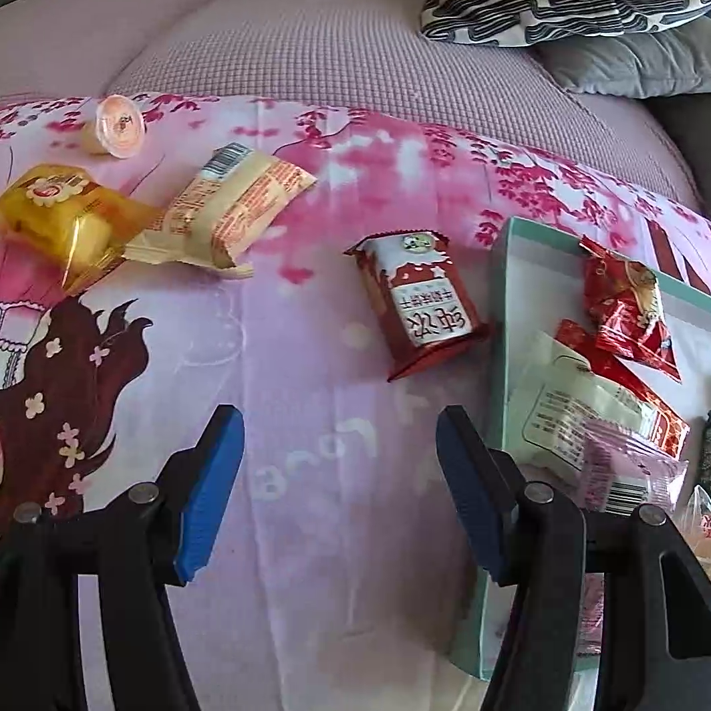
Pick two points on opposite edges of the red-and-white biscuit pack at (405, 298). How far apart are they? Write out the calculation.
True size ≈ 4.6 cm
Edge pixels: (374, 312), (458, 275)
Apparent size = √((458 − 374)² + (312 − 275)²) = 92 px
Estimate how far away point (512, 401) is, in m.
0.177
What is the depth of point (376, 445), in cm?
17.1
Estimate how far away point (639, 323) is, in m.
0.175
